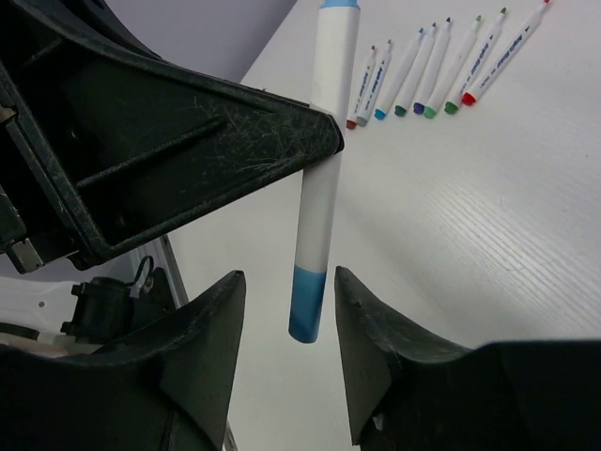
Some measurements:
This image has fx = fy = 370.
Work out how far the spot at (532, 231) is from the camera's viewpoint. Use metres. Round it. 0.28 m
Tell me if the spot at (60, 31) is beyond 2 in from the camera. yes
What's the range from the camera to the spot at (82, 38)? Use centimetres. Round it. 11 cm
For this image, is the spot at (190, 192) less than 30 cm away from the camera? yes
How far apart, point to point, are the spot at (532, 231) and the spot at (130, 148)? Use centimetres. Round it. 28 cm
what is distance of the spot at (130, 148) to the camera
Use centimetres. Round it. 12 cm
